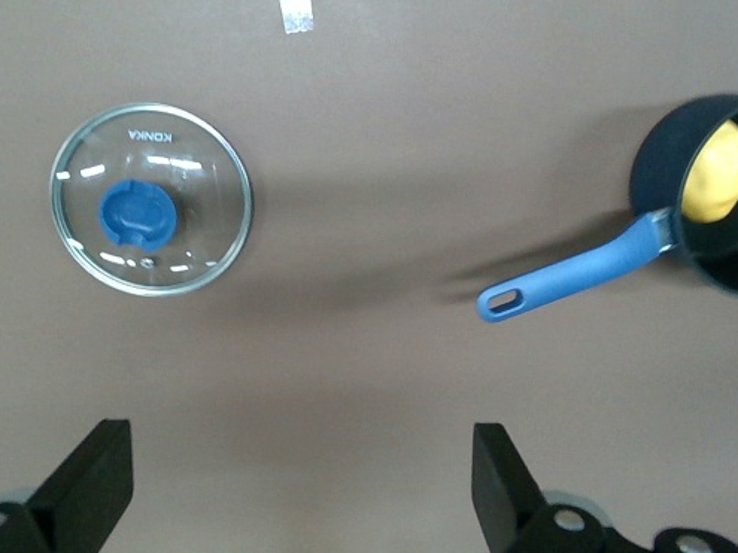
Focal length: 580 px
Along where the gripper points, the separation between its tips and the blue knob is 29.4 cm.
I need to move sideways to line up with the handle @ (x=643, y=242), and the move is 24.8 cm to the right.
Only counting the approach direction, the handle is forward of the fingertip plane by 29.2 cm.
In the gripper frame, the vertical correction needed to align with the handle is 1.5 cm up.
